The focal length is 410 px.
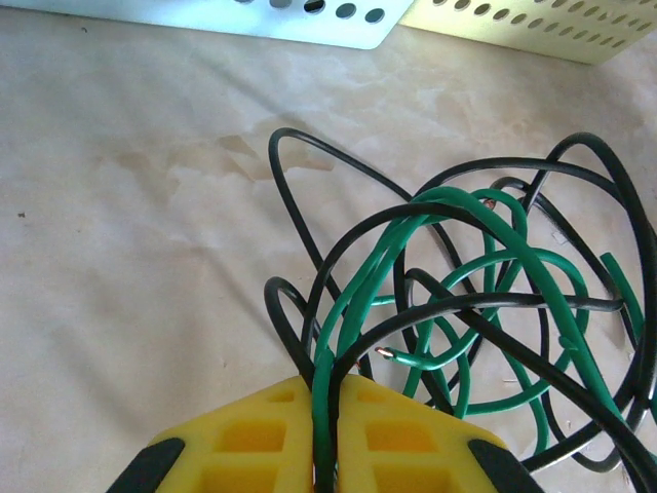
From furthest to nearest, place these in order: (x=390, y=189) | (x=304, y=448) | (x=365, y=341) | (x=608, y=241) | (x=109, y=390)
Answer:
(x=608, y=241), (x=390, y=189), (x=109, y=390), (x=365, y=341), (x=304, y=448)

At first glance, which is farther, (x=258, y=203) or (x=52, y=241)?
(x=258, y=203)

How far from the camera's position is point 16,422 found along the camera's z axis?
10.2 cm

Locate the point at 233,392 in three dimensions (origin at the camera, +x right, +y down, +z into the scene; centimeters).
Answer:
(-2.7, 4.4, 12.5)

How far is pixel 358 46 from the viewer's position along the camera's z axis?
19.3 cm

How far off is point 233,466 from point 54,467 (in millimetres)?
73

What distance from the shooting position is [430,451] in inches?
2.59

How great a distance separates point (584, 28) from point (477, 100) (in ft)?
0.311

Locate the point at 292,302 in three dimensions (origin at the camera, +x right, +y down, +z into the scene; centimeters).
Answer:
(-1.0, 1.8, 14.1)

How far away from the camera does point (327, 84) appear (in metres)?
0.183

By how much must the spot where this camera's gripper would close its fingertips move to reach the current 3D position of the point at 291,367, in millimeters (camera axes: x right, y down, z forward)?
(-11, 5, 41)

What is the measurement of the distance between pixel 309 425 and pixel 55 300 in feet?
0.287

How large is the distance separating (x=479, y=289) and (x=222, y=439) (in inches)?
5.57

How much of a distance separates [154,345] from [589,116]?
30.2cm

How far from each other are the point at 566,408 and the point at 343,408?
0.499ft

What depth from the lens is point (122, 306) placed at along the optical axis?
0.394 feet

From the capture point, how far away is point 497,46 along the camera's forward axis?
252mm

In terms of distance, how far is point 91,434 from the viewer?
0.351 ft

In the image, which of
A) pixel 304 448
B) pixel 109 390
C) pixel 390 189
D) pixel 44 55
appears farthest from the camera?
pixel 390 189

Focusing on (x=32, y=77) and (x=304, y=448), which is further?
(x=32, y=77)

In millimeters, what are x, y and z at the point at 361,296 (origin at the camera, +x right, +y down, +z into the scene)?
(10, 11, 100)

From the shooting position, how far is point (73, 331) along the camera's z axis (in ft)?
0.371

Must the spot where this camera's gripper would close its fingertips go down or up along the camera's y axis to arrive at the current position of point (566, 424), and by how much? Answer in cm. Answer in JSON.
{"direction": "down", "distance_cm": 4.2}

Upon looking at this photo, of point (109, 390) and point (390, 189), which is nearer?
point (109, 390)

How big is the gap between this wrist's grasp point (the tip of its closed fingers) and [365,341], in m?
0.020

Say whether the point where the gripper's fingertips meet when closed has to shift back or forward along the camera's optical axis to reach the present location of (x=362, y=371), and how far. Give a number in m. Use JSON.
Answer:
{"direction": "forward", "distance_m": 0.048}

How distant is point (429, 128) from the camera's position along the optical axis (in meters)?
0.202
